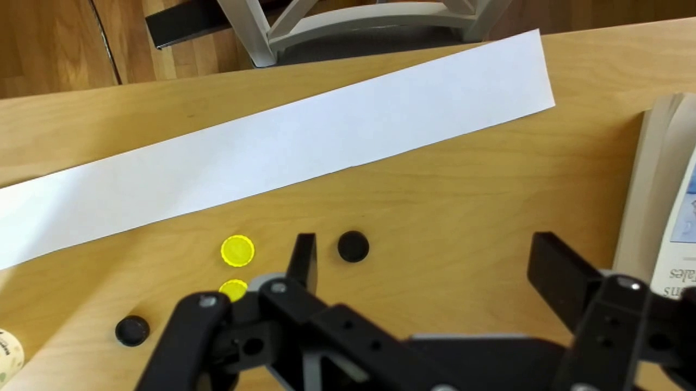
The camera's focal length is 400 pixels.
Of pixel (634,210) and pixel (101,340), pixel (634,210) is higher.
